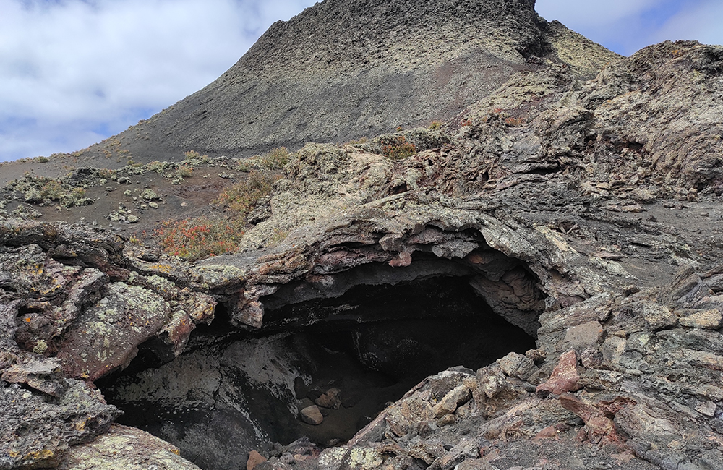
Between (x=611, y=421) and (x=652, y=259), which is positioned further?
(x=652, y=259)

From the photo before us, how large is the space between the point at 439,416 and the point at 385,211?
353 cm

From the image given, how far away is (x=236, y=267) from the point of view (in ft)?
20.9

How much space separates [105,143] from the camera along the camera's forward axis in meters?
46.1

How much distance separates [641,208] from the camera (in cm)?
847

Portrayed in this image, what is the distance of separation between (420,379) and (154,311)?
5.15 meters

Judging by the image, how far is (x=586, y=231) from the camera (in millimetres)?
7746

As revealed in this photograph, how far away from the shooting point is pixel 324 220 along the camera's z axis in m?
8.30

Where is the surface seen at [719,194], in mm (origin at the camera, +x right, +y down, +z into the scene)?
(7451, -851, 8516)

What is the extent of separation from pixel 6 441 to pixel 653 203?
10.9 m

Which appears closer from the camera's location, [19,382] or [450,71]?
[19,382]

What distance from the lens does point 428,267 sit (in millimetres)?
7148

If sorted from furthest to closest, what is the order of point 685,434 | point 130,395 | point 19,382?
point 130,395, point 19,382, point 685,434

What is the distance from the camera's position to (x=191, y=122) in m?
45.8

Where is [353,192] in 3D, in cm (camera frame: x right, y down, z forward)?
(-27, -137, 1328)

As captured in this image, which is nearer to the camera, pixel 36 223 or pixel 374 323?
pixel 36 223

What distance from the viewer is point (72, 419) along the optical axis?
3613 millimetres

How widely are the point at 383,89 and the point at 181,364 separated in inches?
1347

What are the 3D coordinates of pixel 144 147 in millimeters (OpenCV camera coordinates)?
(-22557, -9151, 42562)

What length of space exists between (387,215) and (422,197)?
3.67 ft

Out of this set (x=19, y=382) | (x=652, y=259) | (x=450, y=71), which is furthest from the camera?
(x=450, y=71)

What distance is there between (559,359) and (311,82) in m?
43.5

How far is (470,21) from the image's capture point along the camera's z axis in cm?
3922
